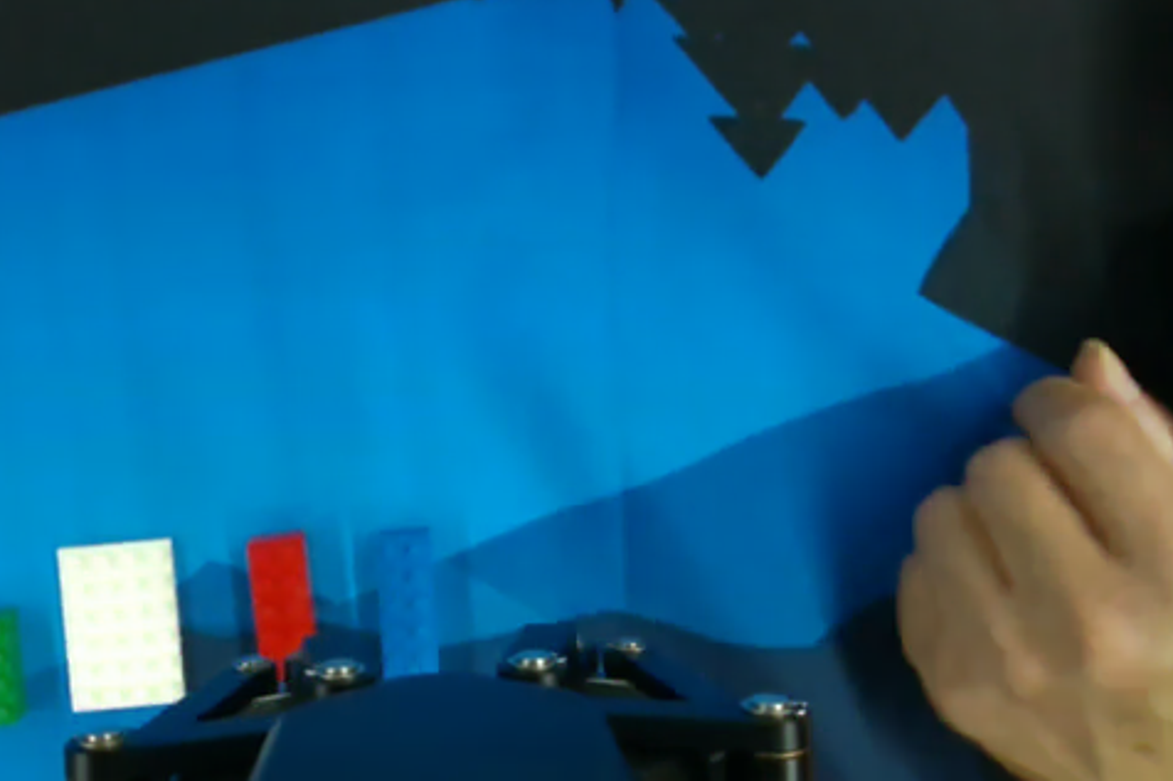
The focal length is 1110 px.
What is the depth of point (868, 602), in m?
0.33
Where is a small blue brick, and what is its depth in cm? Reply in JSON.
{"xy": [407, 604], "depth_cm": 32.0}
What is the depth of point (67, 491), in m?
0.33
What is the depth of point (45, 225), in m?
0.32
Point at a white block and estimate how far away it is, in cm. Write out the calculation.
Location: (119, 575)
Endpoints: (114, 546), (129, 708)
Size in pixels = √((129 - 114)² + (708 - 546)²) = 163 px
Actual size ≈ 4.7 cm
Depth = focal length × actual size / size in pixels = 1110 × 4.7 / 163 = 32.0 cm
